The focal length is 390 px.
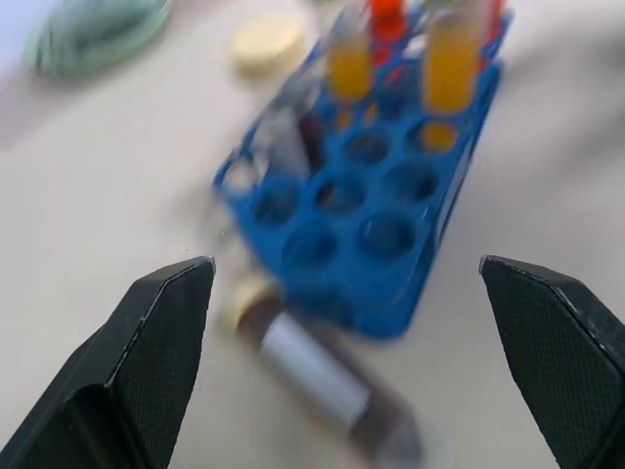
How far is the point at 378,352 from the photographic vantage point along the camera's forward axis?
0.632 feet

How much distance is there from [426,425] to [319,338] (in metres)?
0.059

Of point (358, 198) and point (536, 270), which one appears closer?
point (536, 270)

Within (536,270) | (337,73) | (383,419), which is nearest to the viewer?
(536,270)

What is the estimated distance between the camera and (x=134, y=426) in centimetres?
6.0

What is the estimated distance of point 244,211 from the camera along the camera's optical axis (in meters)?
0.207

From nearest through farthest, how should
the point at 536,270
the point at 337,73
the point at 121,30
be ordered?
the point at 536,270 → the point at 337,73 → the point at 121,30

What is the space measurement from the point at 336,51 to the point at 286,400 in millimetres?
196

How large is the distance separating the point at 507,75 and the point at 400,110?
0.371ft

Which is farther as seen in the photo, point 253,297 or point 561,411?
point 253,297

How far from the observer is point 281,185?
214 mm

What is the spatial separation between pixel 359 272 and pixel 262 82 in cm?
9.6

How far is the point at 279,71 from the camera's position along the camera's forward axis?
172 millimetres

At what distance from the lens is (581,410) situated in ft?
0.213

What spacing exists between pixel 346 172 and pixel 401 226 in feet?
0.152

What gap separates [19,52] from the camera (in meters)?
0.515

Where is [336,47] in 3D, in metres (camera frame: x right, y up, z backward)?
(0.013, 0.112, -0.226)

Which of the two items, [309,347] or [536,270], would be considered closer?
[536,270]

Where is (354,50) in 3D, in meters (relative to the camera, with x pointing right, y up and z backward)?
(0.023, 0.110, -0.226)

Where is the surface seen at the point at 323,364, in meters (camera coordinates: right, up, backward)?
(0.004, -0.056, -0.168)

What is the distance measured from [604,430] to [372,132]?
0.189 m

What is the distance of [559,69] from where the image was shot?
0.919ft

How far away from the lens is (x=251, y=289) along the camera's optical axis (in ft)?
0.639
